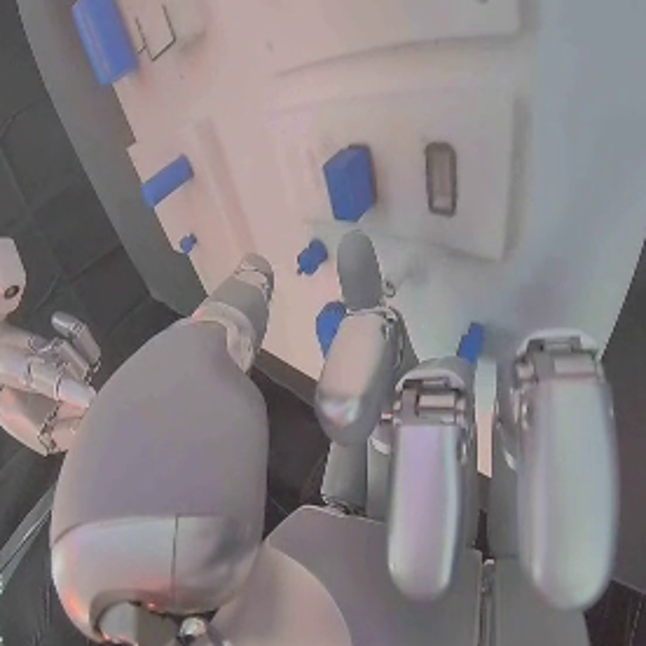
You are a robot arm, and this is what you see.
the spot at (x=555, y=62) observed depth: 7 cm
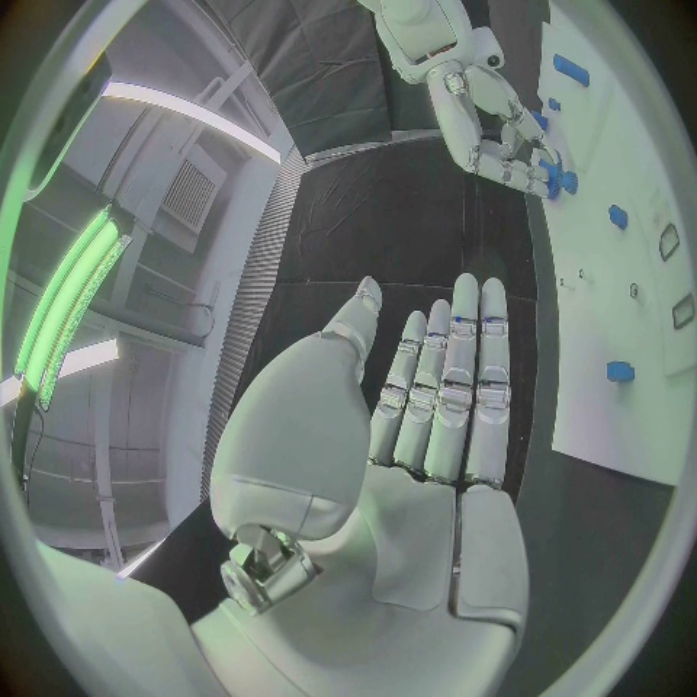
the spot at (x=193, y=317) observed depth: 153 cm
